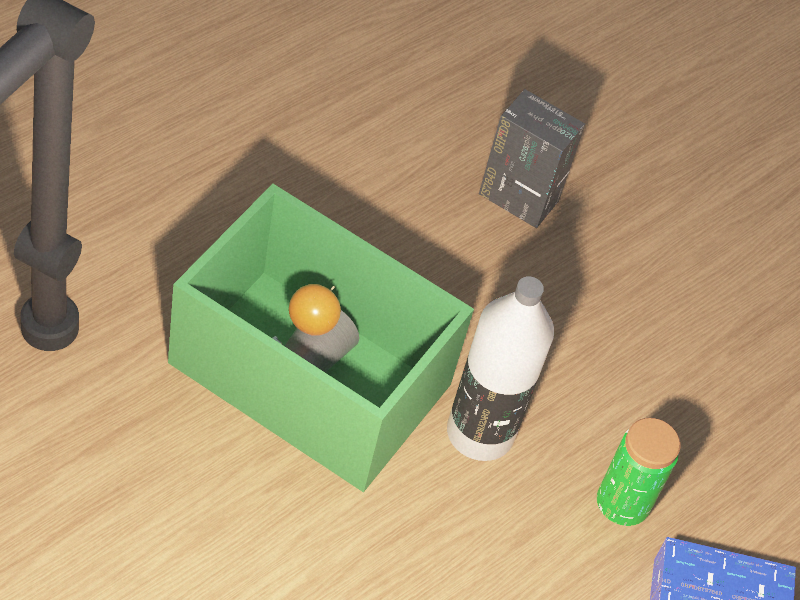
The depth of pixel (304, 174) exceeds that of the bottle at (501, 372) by 1.3 ft.
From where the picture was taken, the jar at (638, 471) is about 6.9 ft away.
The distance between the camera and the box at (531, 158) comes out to 7.8 ft.
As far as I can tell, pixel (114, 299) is 7.5 ft from the camera.
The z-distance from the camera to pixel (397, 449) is 7.3 ft.
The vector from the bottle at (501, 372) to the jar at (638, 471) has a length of 0.7 ft.
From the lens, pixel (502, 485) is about 7.3 ft away.
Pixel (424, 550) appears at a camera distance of 7.1 ft.
